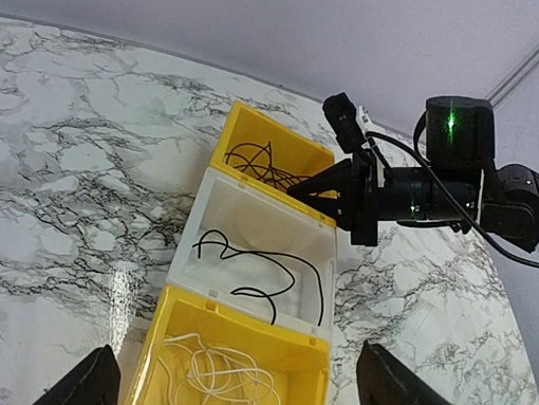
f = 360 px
Prompt: What lateral correction lines the TCP up with the white translucent bin near (255, 222) (centimeters)?
Response: right by 1.8

Prompt: Give the distance from the end effector fingertips to the yellow plastic bin near (295, 357). (in centimeters) Number only.
Response: 20.7

Prompt: what's the forward distance to the white translucent bin near (255, 222) from the fingertips along the approach axis
(in centimeters) Number only.
Response: 23.7

